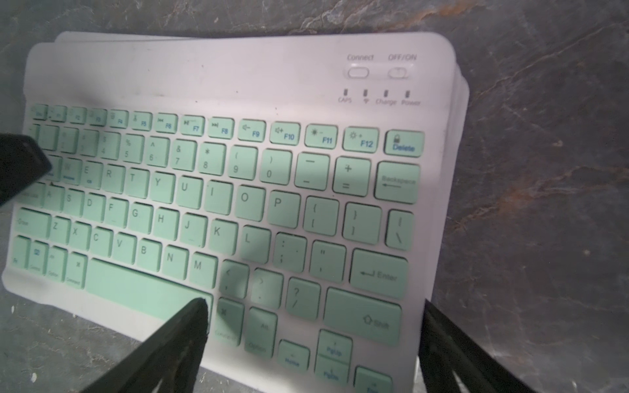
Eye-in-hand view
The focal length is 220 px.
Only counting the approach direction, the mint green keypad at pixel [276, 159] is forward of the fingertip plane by 3.4 cm.
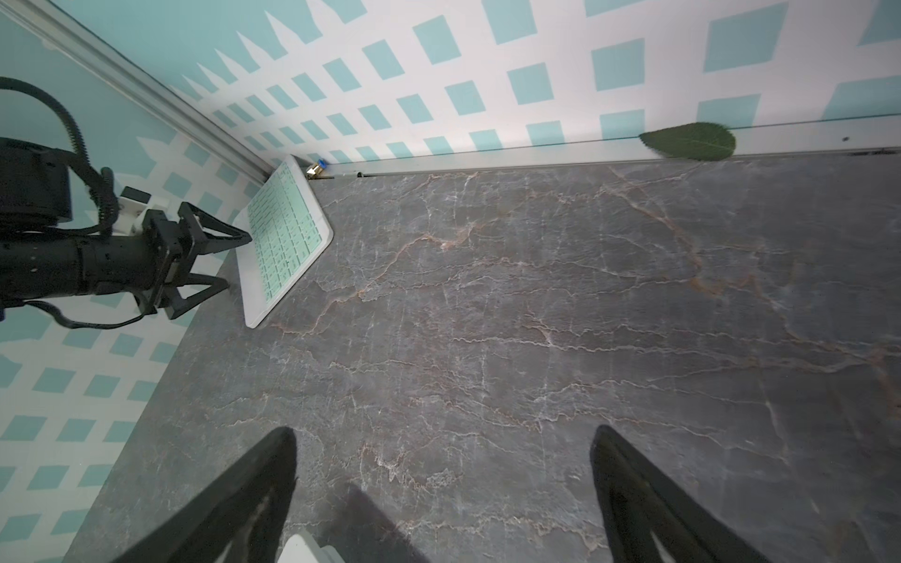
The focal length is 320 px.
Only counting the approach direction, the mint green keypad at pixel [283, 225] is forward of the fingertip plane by 35.6 cm.
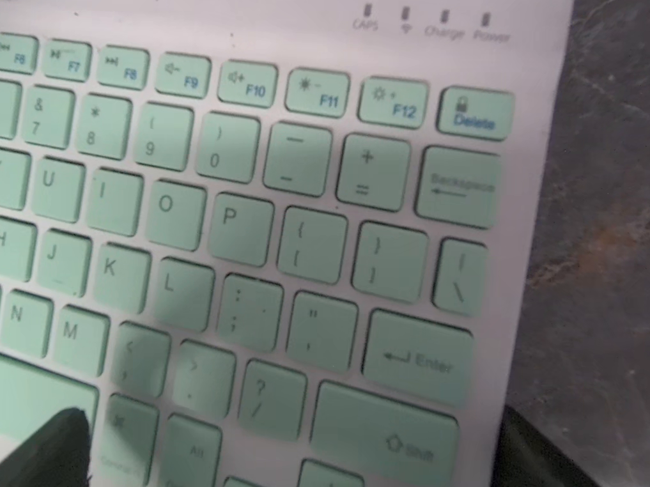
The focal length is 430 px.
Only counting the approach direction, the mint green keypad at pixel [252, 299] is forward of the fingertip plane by 1.6 cm.
